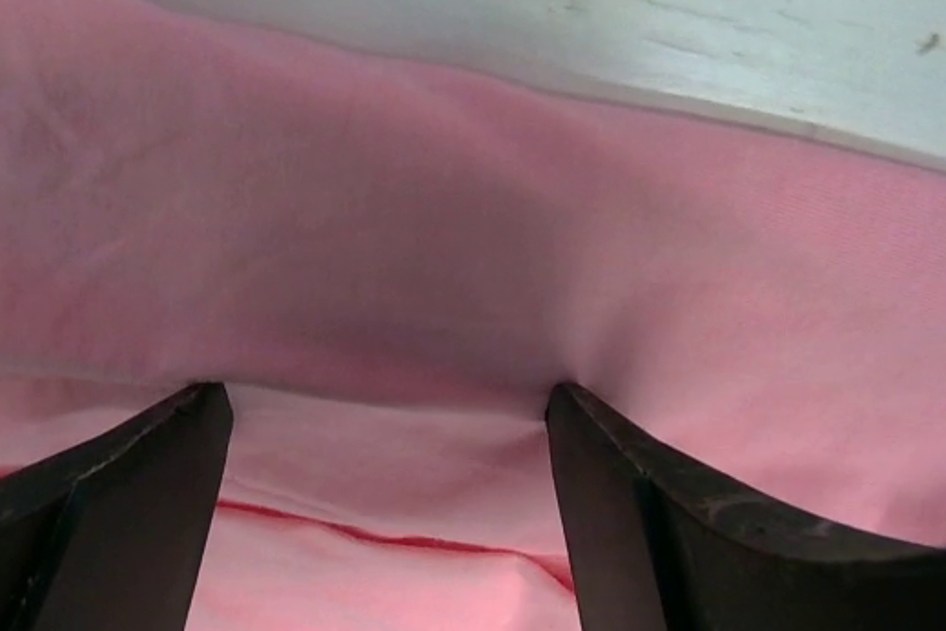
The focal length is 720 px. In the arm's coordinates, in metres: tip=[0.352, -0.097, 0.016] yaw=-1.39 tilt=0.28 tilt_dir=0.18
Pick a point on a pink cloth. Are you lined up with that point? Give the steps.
Pink cloth: at (115, 201)
Spot straight below the gripper: (385, 399)
Gap right in the image ≈ -0.043 m
Gap up in the image ≈ 0.048 m
Image right, in the arm's axes = (cos(yaw), sin(yaw)) = (cos(-1.39), sin(-1.39)) = (0.180, -0.984)
Image up, in the arm's axes = (-sin(yaw), cos(yaw)) = (0.984, 0.180)
Move = gap right * image right + gap up * image up = -0.043 * (0.180, -0.984) + 0.048 * (0.984, 0.180) = (0.039, 0.051) m
New position = tip + move = (0.352, -0.097) + (0.039, 0.051) = (0.391, -0.046) m
Distance to move = sqrt(0.039^2 + 0.051^2) = 0.064 m
Lined up (within 0.02 m)? 0.064 >= 0.02, so no
